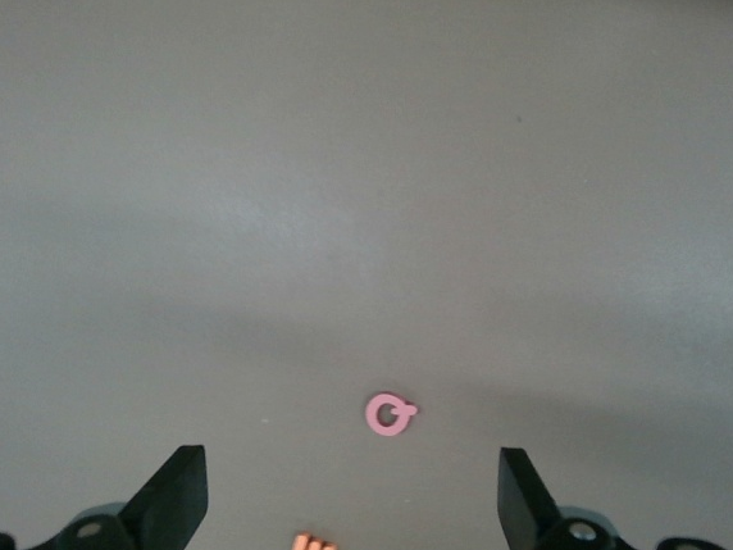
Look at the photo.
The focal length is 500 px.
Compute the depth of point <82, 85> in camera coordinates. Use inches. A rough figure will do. 17 in
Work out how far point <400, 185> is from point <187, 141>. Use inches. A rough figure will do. 7 in
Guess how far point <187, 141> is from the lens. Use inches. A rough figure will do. 16 in
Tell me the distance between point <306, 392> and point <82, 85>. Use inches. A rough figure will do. 13 in
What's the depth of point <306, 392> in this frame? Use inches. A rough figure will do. 16 in
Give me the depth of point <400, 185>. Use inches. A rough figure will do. 15 in
